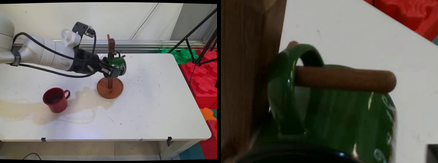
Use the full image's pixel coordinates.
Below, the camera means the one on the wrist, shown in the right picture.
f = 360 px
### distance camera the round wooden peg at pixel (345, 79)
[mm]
148 mm.

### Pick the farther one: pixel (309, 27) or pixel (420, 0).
Pixel (420, 0).

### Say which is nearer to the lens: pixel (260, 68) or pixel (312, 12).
Pixel (260, 68).

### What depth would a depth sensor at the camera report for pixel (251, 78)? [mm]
171 mm.

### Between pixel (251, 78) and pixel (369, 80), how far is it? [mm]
59 mm.

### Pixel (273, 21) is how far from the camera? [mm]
154 mm.

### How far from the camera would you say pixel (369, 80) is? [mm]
145 mm.

